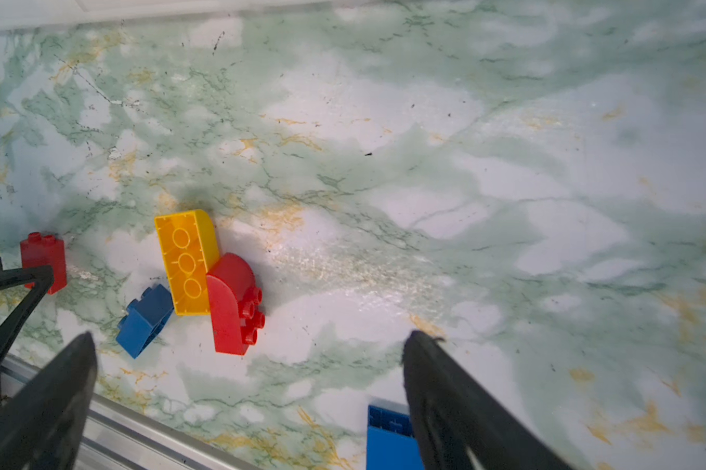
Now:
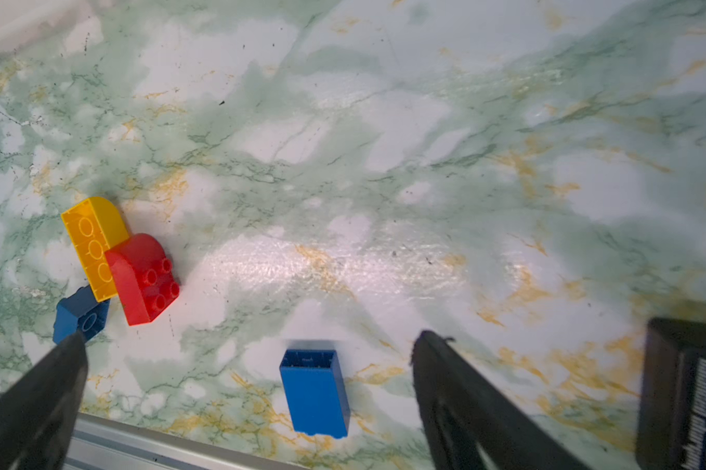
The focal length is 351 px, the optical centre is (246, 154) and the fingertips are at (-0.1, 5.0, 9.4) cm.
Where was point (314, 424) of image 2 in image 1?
out of view
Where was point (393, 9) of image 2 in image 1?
[601, 122]
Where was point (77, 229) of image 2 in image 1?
[169, 237]
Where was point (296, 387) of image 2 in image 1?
[381, 449]
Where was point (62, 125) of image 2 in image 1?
[163, 118]
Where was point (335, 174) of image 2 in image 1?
[478, 261]
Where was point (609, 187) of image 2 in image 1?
out of view
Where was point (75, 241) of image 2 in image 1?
[164, 248]
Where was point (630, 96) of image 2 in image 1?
out of view
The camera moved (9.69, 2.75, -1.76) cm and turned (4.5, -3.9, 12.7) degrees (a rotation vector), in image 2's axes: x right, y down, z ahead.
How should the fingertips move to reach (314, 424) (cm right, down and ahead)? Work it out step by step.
Same point in image 1: out of view, so can't triangulate
Estimated depth ~ 19.9 cm
Right of the camera ~ 3.8 cm
Down from the camera ~ 14.4 cm
Offset = (right, down, depth) - fingertips = (3.8, 14.4, 19.9) - (-0.1, 5.0, 9.4) = (3.9, 9.4, 10.5) cm
Between the fingers? no
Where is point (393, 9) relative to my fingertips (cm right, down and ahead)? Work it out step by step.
Same point in image 1: (601, 122)
Lens distortion: small
With the camera's turn undone = (601, 122) rotated by (-4.5, 3.9, -12.7) degrees = (633, 64)
Shift in x = 633 - 393 = 240 px
Pixels from centre = 633 - 246 = 387 px
Depth = (focal length * move right - pixels from centre * move ahead) / shift = (351 * 9.69 - 387 * (-1.76)) / 240 = (3401.19 - (-681.12)) / 240 = 4082.31 / 240 = 17.0 cm
Right of the camera ~ 7.1 cm
Down from the camera ~ -6.6 cm
Offset = (right, down, depth) - fingertips = (7.1, -6.6, 17.0) - (-0.1, 5.0, 9.4) = (7.2, -11.6, 7.6) cm
Between the fingers? no
